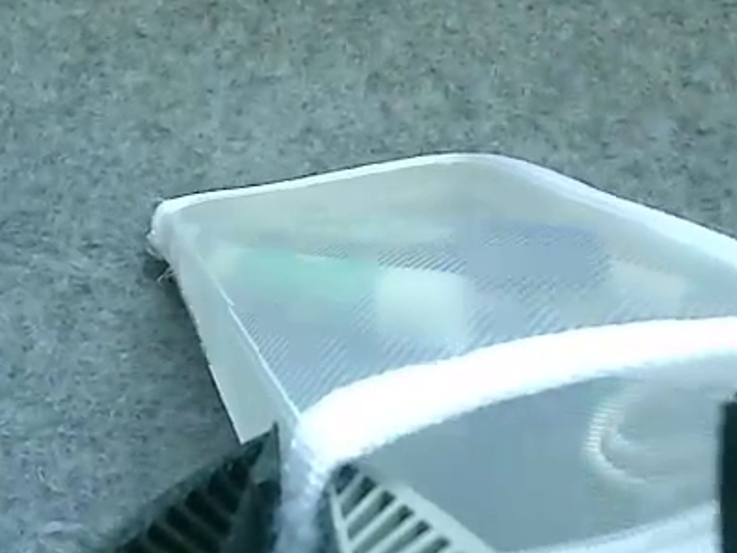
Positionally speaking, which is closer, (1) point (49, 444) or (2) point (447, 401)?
(2) point (447, 401)

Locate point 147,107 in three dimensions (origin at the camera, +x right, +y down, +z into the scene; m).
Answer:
(-0.083, -0.063, 0.317)

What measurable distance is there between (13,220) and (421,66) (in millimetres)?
163

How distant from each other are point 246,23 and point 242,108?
3.5 centimetres

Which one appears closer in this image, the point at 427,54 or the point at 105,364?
the point at 105,364

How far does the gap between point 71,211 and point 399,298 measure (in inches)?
4.88

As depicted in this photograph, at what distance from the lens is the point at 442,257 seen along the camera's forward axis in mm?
299

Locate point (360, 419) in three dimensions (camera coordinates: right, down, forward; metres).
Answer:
(-0.001, 0.022, 0.125)

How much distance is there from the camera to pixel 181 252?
0.913 feet

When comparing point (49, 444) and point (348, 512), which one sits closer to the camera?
point (348, 512)

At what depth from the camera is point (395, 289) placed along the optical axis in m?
0.298

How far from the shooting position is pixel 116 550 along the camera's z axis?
0.326ft

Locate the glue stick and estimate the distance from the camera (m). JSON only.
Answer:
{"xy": [311, 283], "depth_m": 0.296}

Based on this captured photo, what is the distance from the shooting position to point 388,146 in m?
0.319

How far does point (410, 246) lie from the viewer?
298mm

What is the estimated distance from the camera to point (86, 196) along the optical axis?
1.006ft

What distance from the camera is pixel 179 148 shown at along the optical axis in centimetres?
31.4

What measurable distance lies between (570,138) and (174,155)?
0.487 feet

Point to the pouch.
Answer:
[505, 235]
